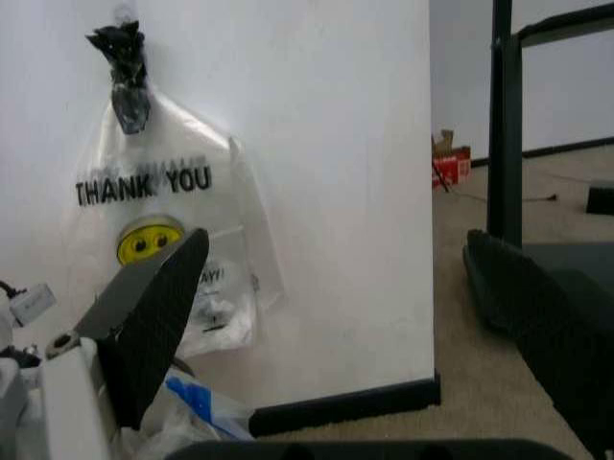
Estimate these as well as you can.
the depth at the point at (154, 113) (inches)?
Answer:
20.4 in.
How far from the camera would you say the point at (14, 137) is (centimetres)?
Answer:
54.0 cm.
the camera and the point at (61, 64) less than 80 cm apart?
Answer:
Yep.
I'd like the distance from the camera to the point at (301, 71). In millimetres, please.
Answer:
541 mm.
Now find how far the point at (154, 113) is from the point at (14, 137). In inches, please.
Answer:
10.2 in.
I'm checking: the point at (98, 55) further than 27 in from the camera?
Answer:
Nope.
